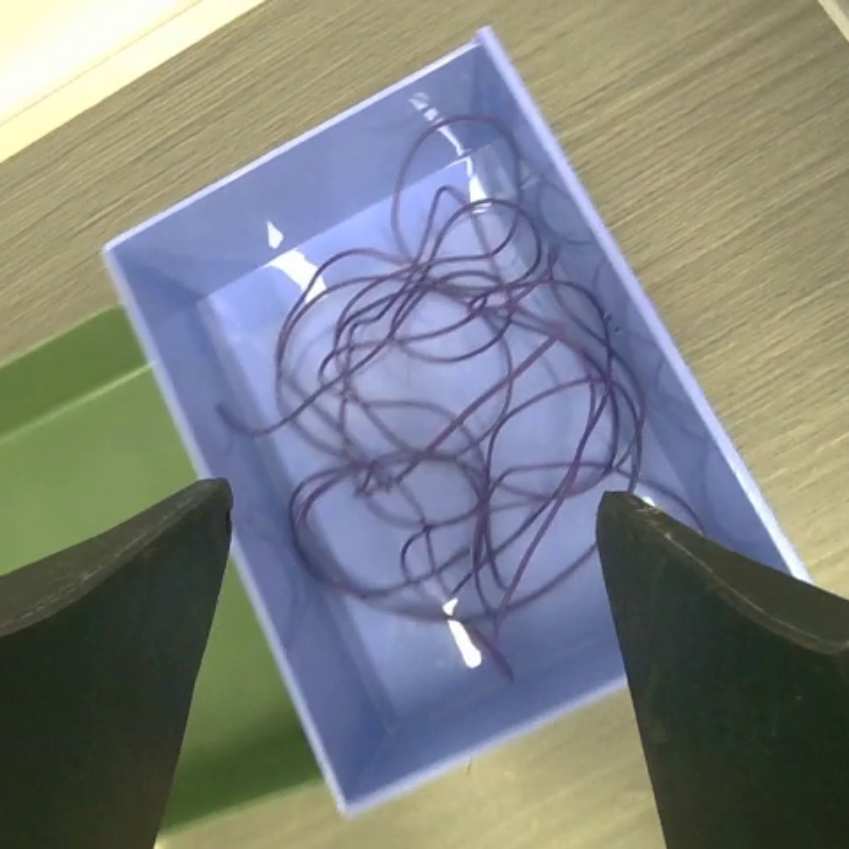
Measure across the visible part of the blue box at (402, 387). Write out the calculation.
Actual span ~ 22.3 cm
Endpoints: (270, 154), (581, 702)
Apparent span = sqrt((581 - 270)**2 + (702 - 154)**2) = 630 px
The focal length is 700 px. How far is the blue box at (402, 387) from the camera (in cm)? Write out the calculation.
Depth = focal length * actual span / apparent span = 700 * 22.3 / 630 = 24.8 cm
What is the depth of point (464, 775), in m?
0.289
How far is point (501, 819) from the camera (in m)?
0.285
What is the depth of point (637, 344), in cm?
25.0
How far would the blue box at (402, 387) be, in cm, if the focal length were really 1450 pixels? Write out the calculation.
Depth = focal length * actual span / apparent span = 1450 * 22.3 / 630 = 51.3 cm
